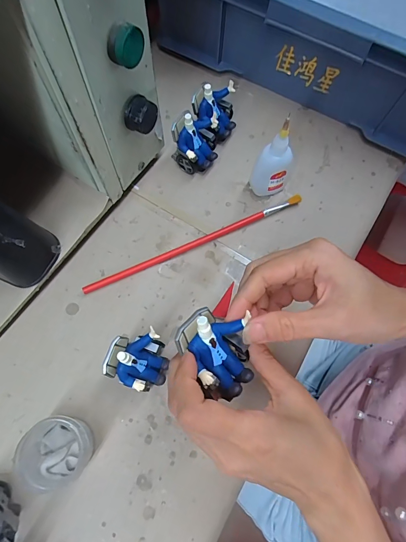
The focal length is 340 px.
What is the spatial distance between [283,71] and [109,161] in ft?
0.833

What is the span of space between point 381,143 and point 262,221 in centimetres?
19.0

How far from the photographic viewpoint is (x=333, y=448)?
211mm

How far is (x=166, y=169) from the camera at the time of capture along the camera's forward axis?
40.5 centimetres

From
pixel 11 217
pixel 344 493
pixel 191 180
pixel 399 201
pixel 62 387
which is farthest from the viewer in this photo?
pixel 399 201

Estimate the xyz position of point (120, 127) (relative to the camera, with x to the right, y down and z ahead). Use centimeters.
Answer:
(-7.7, -13.4, 31.3)

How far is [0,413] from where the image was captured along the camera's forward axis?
31.6cm

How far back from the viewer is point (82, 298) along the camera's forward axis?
35.1 cm

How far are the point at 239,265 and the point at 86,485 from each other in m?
0.251

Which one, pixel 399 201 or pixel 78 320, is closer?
pixel 78 320

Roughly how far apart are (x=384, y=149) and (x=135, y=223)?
1.062 feet

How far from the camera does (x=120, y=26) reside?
24.0 cm

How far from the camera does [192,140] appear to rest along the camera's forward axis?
374 millimetres

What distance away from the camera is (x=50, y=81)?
233 mm

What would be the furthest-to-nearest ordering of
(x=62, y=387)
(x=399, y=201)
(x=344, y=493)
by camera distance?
(x=399, y=201)
(x=62, y=387)
(x=344, y=493)

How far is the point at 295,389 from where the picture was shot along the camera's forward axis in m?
0.226

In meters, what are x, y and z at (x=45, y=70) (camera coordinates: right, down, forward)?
(-0.105, -0.134, 0.225)

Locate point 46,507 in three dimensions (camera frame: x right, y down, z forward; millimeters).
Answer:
(-135, 203, 290)

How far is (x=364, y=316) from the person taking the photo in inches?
8.10

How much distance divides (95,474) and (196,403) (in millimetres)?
182

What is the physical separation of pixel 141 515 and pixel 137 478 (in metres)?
0.028

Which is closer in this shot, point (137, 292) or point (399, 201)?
point (137, 292)

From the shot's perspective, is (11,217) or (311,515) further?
(11,217)
